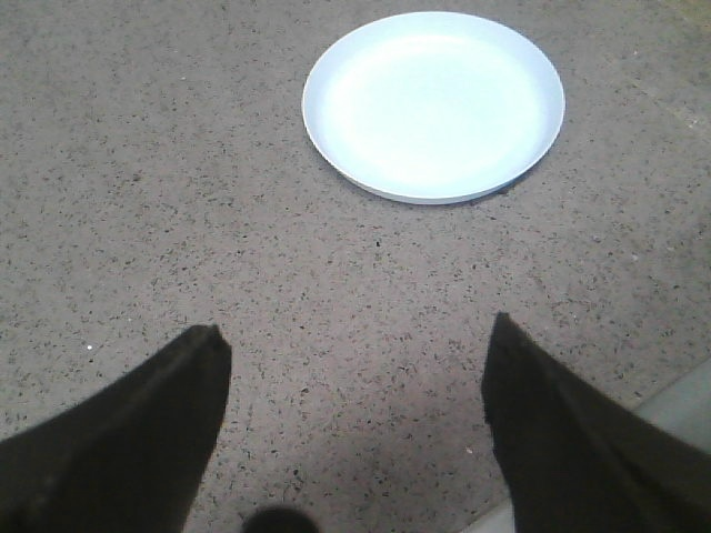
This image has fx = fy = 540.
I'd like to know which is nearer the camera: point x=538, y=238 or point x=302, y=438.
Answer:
Point x=302, y=438.
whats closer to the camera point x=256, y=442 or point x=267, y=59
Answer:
Point x=256, y=442.
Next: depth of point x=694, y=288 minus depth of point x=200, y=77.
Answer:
-5.0 inches.
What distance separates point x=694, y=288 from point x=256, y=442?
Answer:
10.4 inches.
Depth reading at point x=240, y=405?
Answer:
11.9 inches.
